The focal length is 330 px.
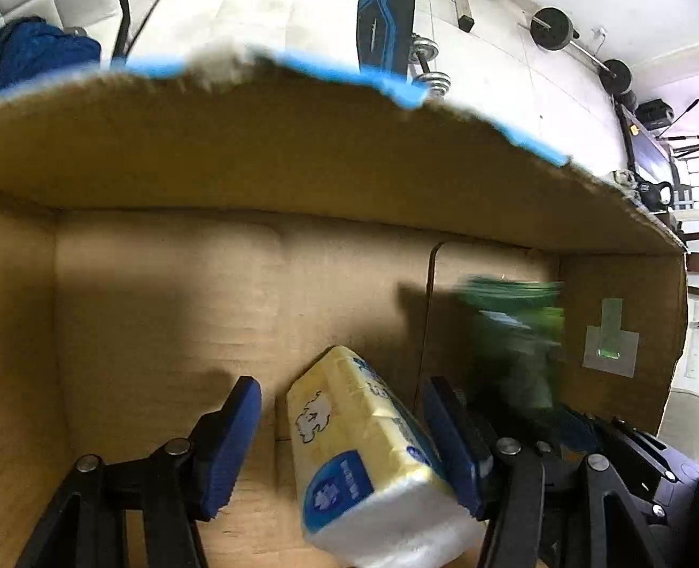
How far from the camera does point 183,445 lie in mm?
70

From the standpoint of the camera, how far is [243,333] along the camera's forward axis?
0.473 feet

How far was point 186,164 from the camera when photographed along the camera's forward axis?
3.15 inches

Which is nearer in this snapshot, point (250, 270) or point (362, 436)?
point (362, 436)

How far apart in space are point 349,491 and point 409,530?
0.02 metres

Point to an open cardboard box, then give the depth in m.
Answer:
(242, 156), 0.078 m

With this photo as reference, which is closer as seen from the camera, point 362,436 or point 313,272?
point 362,436

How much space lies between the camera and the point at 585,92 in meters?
1.36

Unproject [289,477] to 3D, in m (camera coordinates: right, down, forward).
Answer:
(-0.032, 0.104, 0.152)

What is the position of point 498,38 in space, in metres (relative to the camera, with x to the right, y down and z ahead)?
(0.715, -1.167, 1.111)

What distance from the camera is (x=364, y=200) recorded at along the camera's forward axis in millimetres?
117

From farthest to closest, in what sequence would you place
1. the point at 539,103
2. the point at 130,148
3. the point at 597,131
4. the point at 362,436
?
1. the point at 597,131
2. the point at 539,103
3. the point at 362,436
4. the point at 130,148

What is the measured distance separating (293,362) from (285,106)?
119mm

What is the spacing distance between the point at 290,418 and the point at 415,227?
107 mm

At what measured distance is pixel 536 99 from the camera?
46.21 inches

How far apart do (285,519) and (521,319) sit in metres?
0.17

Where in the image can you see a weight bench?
[385, 6]

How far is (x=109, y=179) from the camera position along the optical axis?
82 millimetres

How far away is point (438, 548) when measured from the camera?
7.5cm
